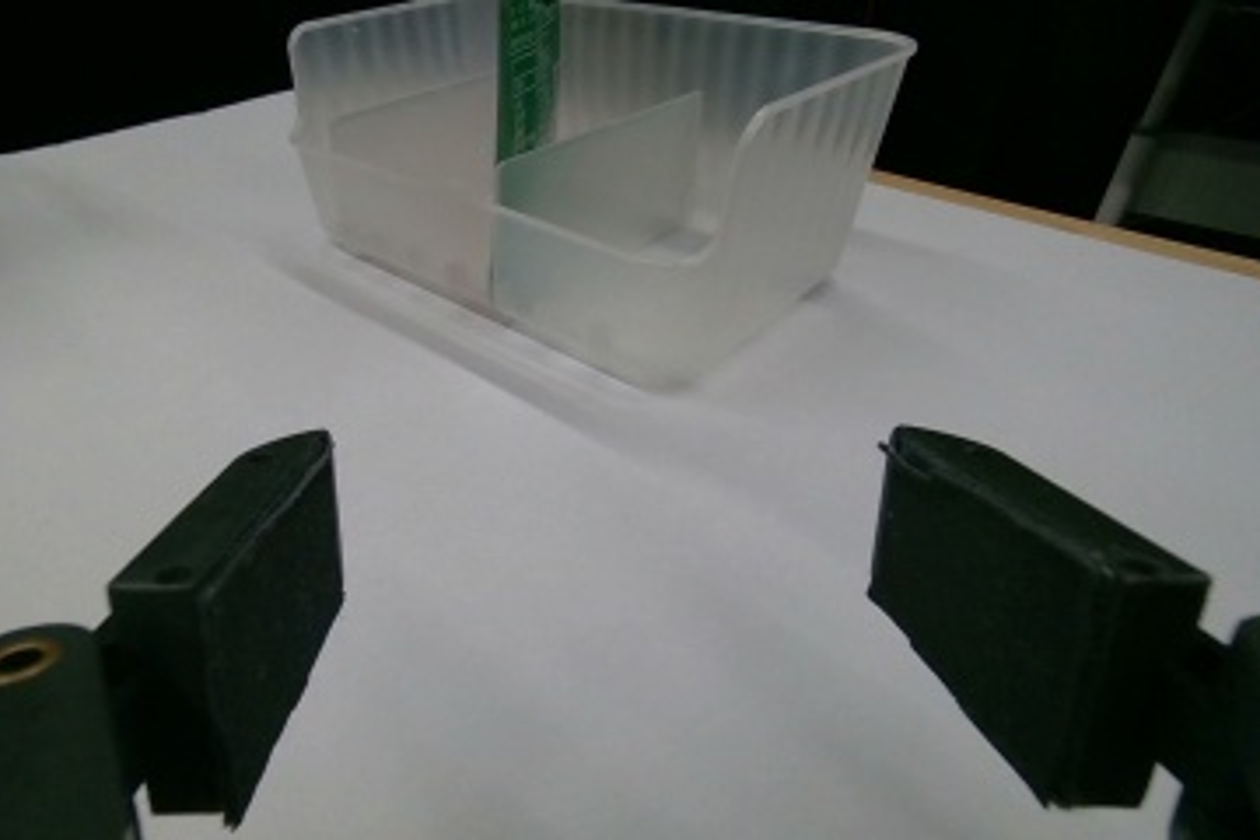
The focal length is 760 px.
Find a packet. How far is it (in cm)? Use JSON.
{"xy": [526, 71], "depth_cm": 26.9}
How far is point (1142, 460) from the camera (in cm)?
22.8
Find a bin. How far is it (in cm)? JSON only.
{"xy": [712, 264], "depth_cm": 22.6}
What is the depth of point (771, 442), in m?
0.242
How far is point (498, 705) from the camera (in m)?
0.172
